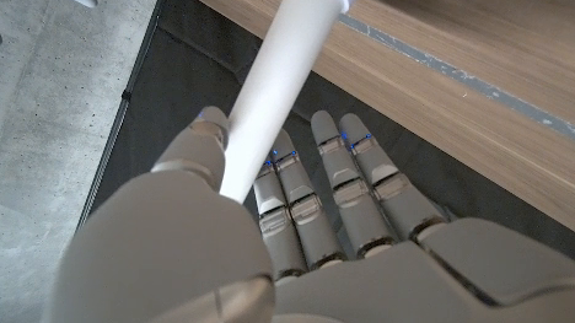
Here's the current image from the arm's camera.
Prompt: What depth would a depth sensor at the camera report for the surface at (516, 214)? Answer in millimeters. Leave out the unit.
Response: 391

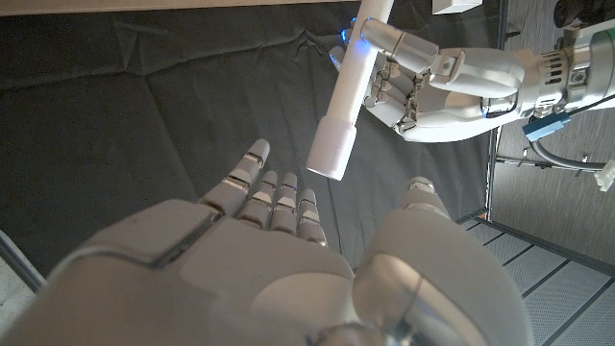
Prompt: What depth would a depth sensor at the camera report for the surface at (90, 64)? Answer in millimeters. Leave out the unit.
Response: 432

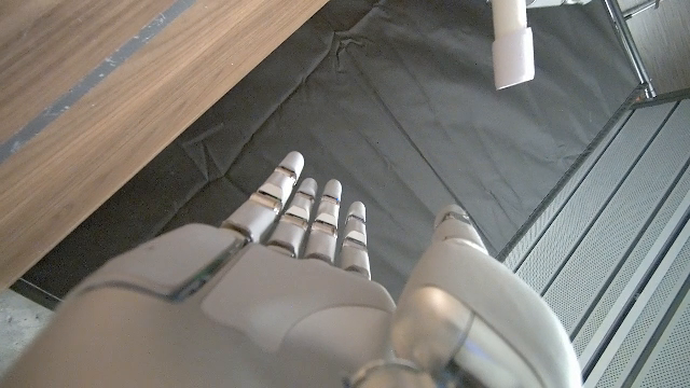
Prompt: What depth would a depth sensor at the camera report for the surface at (482, 18)? Answer in millimeters. Leave out the unit.
Response: 648

